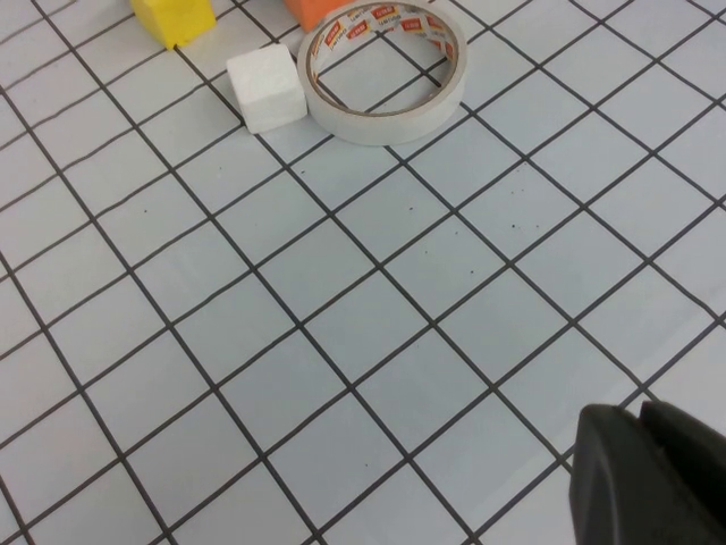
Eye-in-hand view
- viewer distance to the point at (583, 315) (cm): 31.7
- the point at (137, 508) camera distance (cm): 29.8
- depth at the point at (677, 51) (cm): 38.5
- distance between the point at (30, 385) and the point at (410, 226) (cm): 19.8
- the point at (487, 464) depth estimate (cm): 28.9
